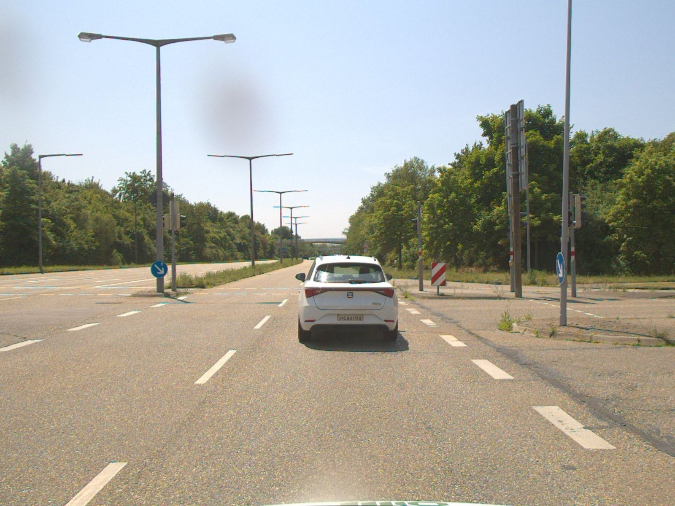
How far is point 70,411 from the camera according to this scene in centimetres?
662

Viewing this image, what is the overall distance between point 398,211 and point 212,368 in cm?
4876

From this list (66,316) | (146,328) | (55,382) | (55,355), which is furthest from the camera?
(66,316)

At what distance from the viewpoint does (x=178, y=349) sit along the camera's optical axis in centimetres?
1086

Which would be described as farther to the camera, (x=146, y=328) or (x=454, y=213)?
(x=454, y=213)

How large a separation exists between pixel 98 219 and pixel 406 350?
72.1 m

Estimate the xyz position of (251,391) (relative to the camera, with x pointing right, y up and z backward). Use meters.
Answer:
(-0.95, -1.47, -7.61)

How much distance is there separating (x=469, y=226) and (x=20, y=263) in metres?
38.1

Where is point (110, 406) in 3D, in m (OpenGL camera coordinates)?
(-2.22, -1.44, -6.76)

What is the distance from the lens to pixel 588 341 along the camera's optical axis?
452 inches

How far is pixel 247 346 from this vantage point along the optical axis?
11.3 m

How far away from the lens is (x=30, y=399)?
7242mm

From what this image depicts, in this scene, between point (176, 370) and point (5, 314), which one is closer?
point (176, 370)

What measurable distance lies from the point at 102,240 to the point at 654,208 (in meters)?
58.2

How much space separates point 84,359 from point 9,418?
3564mm

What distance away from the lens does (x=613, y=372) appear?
8.64 m

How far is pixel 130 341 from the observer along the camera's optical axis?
11.8 metres

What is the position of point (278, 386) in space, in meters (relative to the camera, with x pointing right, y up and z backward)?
(-0.67, -1.45, -7.80)

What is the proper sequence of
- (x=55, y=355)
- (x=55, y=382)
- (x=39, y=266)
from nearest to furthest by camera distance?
(x=55, y=382), (x=55, y=355), (x=39, y=266)

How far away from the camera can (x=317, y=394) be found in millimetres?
7437

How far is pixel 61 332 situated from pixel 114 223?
6842cm

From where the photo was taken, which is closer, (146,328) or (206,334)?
(206,334)

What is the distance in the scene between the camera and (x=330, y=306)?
35.2ft
